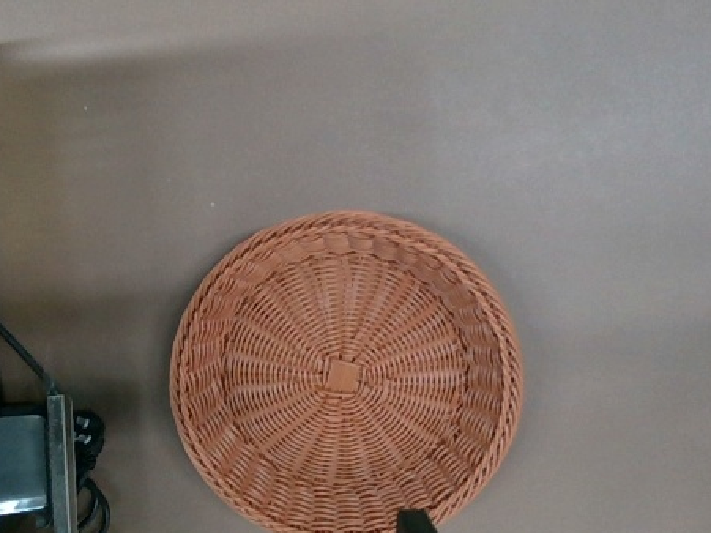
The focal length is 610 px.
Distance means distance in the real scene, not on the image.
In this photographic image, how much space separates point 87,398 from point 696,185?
0.575 metres

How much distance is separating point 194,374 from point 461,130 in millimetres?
308

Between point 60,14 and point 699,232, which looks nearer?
point 60,14

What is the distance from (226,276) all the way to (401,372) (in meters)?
0.178

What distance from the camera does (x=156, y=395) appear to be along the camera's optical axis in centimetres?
55.8

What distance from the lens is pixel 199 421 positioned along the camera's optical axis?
1.694 ft

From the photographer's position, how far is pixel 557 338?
56.1cm

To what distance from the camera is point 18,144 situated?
0.526 m

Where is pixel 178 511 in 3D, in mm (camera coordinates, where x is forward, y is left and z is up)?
(573, 173, -241)

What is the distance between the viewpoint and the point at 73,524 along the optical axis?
19.27 inches

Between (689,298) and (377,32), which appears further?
(689,298)

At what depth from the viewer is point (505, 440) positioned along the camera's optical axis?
0.511 meters

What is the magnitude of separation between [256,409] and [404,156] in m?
0.260

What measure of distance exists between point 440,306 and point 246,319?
171mm

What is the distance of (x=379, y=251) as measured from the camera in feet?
1.714

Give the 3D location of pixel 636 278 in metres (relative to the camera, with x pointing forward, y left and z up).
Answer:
(0.556, -0.244, -0.011)

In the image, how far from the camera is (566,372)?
1.855 ft

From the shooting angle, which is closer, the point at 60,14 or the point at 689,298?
the point at 60,14

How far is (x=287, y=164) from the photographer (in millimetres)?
535

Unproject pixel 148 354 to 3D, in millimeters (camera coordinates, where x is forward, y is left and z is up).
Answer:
(552, 193, -81)

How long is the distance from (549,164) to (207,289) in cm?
30.7
